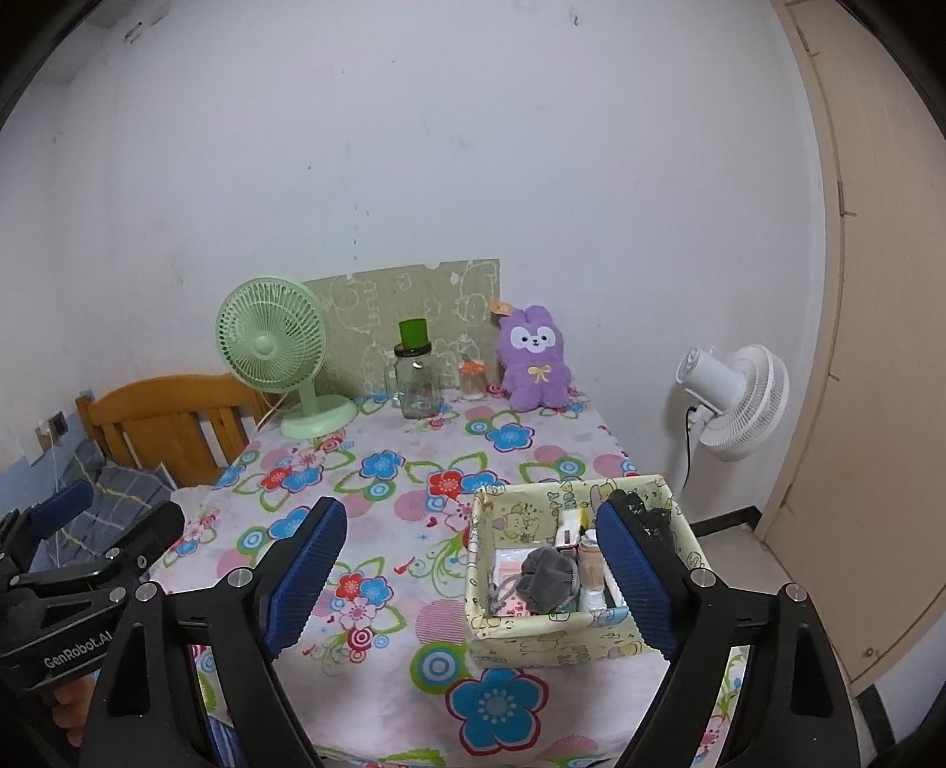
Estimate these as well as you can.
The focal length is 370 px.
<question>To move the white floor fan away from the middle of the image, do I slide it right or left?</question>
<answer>right</answer>
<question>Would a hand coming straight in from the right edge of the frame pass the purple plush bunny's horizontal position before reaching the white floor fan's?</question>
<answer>no</answer>
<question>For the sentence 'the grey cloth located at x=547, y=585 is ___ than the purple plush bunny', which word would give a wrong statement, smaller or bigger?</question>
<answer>bigger</answer>
